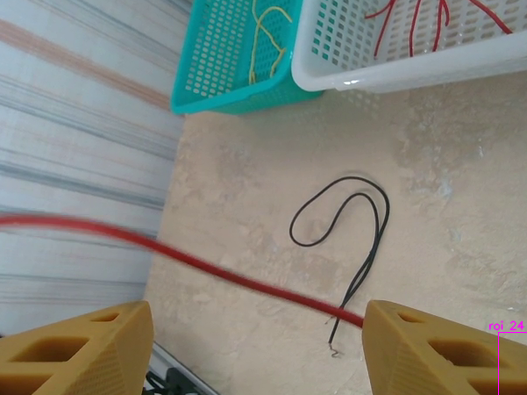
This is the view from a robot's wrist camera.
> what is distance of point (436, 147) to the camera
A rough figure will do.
34 cm
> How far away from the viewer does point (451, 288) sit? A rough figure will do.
31 cm
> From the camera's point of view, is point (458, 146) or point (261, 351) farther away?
Point (261, 351)
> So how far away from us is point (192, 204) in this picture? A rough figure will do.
64 cm
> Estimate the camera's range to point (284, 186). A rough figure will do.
48 cm
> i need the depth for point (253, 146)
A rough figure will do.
54 cm
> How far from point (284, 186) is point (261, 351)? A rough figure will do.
22 cm
